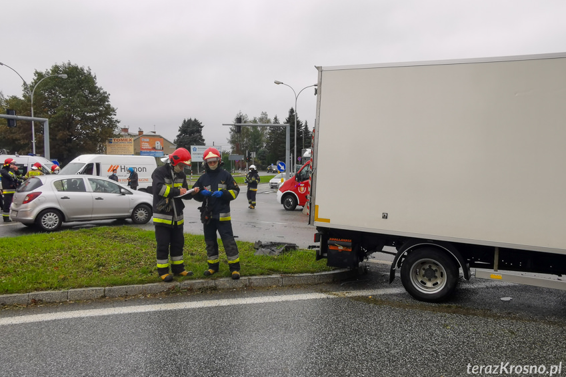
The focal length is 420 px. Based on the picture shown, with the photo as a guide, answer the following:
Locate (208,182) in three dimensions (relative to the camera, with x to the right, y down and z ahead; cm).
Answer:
(-111, -8, 621)

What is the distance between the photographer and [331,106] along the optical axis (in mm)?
5651

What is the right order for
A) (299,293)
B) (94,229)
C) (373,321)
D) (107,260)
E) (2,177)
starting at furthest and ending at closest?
(2,177), (94,229), (107,260), (299,293), (373,321)

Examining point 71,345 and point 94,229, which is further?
point 94,229

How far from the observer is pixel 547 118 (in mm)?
4523

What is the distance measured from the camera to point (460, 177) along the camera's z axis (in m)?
4.91

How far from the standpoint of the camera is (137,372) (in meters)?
3.50

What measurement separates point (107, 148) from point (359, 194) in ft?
179

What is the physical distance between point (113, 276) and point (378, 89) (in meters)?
4.48

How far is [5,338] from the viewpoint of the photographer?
420cm

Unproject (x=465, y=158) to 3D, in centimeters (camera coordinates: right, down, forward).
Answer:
(213, -36, 488)

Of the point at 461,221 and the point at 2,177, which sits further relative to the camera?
the point at 2,177

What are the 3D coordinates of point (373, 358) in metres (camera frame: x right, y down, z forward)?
(0.81, 1.53, 3.76)

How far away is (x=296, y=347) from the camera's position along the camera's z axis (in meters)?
3.99

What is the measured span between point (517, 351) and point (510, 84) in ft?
9.28

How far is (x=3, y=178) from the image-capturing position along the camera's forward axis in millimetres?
12344

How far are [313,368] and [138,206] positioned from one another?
972cm

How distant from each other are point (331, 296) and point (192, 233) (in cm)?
548

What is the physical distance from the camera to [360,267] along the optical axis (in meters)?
6.92

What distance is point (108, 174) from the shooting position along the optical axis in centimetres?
2128

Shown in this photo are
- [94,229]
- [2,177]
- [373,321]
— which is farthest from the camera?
[2,177]

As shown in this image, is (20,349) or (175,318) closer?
(20,349)

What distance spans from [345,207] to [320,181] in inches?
19.7
